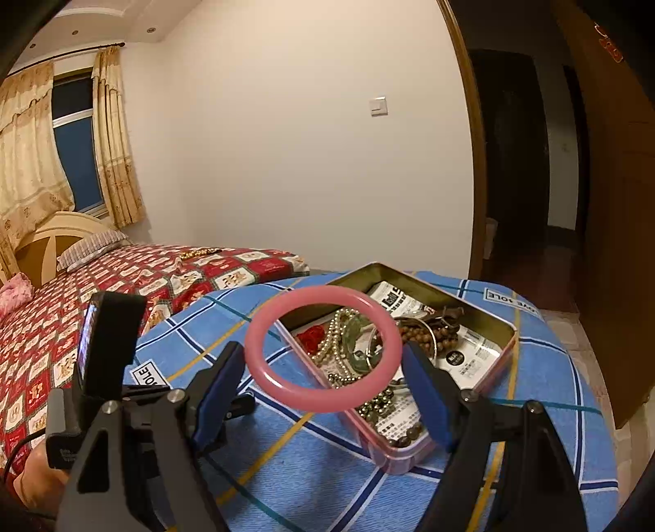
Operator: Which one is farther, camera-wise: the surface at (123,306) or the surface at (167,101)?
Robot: The surface at (167,101) is deeper.
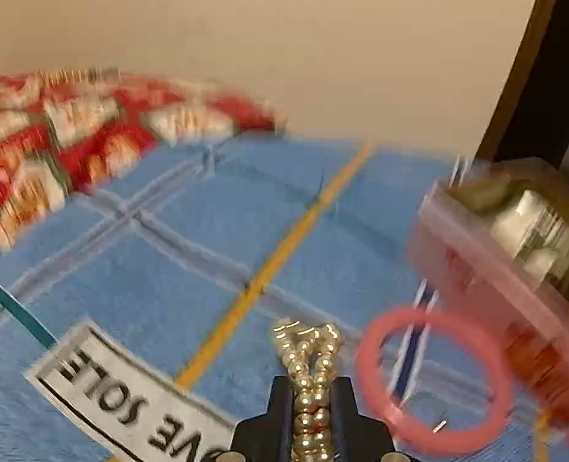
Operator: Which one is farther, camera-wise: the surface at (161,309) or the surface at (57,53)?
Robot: The surface at (57,53) is deeper.
